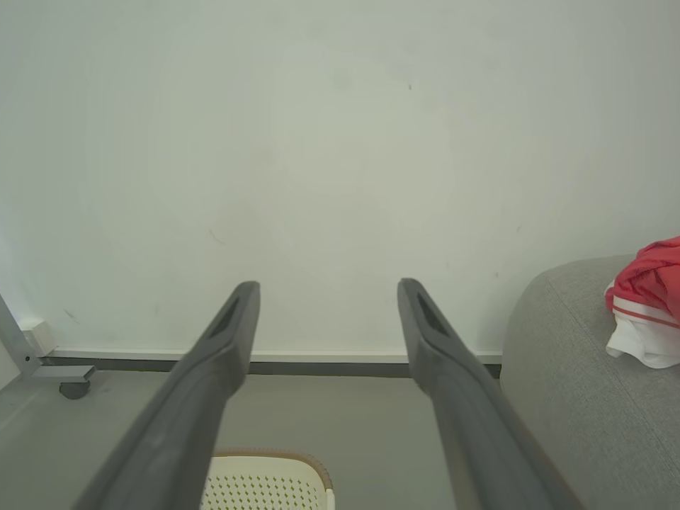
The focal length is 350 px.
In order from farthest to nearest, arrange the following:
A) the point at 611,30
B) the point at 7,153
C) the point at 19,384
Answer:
the point at 19,384
the point at 7,153
the point at 611,30

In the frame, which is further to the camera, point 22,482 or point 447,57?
point 22,482

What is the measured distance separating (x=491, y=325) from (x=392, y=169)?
0.37 m

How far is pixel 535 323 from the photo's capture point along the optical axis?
0.46m

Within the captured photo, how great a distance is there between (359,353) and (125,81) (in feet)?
2.24

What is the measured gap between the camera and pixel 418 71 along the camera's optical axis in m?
0.52

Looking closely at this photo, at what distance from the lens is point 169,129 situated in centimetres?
61.2

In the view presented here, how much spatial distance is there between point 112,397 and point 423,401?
705 millimetres

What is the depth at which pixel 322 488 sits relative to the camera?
46.2cm

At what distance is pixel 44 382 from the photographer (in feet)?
2.57

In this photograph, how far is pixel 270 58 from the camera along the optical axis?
0.54m

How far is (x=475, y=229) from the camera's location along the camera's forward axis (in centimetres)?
60.8

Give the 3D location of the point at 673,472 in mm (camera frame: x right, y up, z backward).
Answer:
(241, -157, -237)

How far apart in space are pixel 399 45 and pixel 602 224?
0.44m

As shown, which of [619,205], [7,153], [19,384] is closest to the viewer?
[619,205]

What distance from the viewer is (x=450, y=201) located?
595mm

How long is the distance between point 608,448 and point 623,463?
0.059ft

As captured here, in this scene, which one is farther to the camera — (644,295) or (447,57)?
(447,57)

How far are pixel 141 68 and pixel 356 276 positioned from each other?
1.714 feet

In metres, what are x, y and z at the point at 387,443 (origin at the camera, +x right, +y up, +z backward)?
(0.088, -0.343, -0.632)

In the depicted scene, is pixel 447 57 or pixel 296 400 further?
pixel 296 400

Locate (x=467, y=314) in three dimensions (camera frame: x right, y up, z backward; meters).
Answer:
(0.252, -0.116, -0.681)

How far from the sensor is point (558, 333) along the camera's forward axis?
0.41 metres
